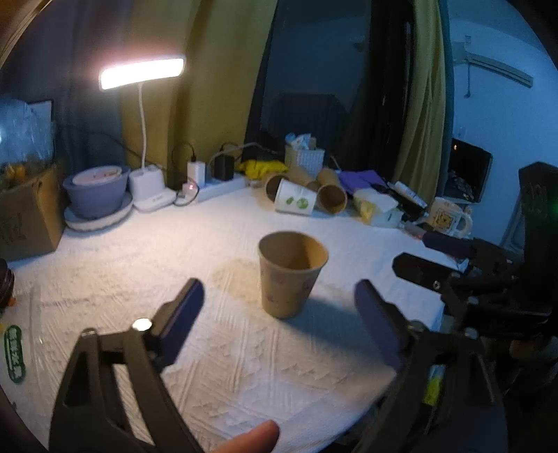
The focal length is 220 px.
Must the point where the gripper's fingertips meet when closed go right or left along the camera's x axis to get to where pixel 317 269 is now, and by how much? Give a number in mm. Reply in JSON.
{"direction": "right", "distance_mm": 37}

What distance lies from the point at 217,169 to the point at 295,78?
0.466 meters

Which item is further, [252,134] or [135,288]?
[252,134]

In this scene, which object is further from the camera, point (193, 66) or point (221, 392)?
point (193, 66)

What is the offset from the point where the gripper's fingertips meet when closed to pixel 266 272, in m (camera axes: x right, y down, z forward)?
(-0.011, 0.009, 0.067)

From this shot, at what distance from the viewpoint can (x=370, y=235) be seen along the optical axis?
1.382 ft

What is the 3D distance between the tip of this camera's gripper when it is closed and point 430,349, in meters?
0.096

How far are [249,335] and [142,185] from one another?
1.299ft

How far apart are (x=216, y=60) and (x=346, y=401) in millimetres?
646

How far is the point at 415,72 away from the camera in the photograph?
0.743 m

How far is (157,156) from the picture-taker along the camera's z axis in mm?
432

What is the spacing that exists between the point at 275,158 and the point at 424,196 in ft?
2.937

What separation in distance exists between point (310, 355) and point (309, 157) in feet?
1.770

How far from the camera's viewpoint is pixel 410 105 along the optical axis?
85.2cm

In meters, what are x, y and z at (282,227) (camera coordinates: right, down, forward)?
(0.009, 0.004, 0.416)

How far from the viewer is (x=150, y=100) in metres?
0.342

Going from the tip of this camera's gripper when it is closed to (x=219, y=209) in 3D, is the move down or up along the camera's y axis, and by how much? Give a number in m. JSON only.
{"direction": "up", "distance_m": 0.069}

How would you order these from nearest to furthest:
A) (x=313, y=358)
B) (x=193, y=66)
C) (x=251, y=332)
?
(x=313, y=358) → (x=251, y=332) → (x=193, y=66)

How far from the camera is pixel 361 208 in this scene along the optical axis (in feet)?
1.617

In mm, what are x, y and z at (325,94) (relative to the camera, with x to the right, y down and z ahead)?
(213, -583, 807)

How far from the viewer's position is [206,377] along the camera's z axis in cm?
15.1

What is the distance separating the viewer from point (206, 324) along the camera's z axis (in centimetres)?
20.4

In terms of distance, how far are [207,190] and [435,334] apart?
0.502m

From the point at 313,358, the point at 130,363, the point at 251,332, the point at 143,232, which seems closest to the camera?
the point at 130,363

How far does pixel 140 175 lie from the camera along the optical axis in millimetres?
396

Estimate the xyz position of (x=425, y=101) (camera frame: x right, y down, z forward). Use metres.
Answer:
(0.815, -0.683, 0.821)

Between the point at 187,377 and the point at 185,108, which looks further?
the point at 185,108
